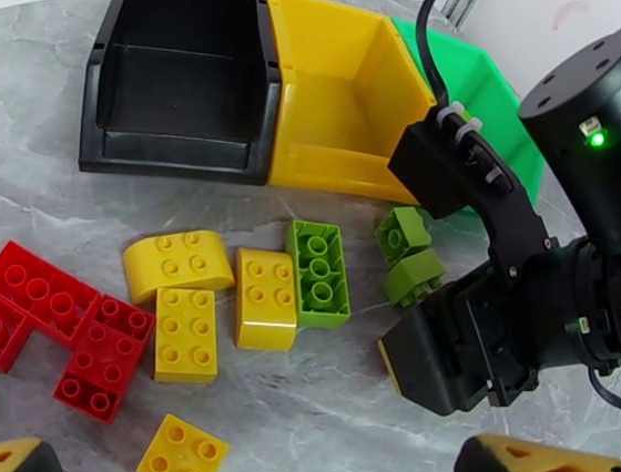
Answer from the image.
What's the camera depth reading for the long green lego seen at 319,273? approx. 28.9 cm
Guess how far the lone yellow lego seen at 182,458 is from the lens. approx. 18.0 cm
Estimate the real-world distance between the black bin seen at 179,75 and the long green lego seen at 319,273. approx. 20.8 cm
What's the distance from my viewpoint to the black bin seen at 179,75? approx. 36.4 cm
